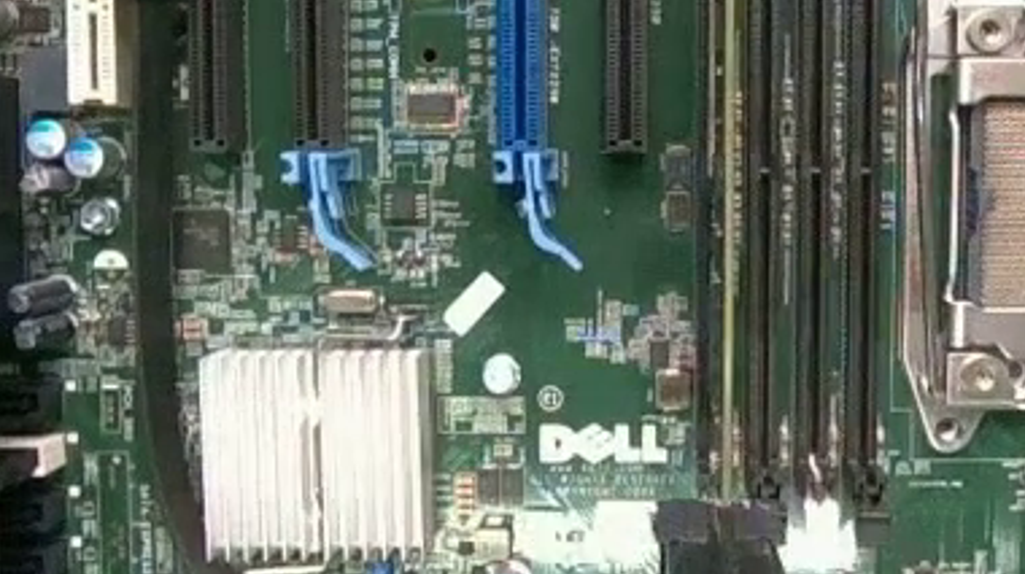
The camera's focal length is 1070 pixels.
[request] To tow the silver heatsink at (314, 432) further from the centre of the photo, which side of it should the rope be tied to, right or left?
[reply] left
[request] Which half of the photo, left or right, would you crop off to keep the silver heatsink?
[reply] right
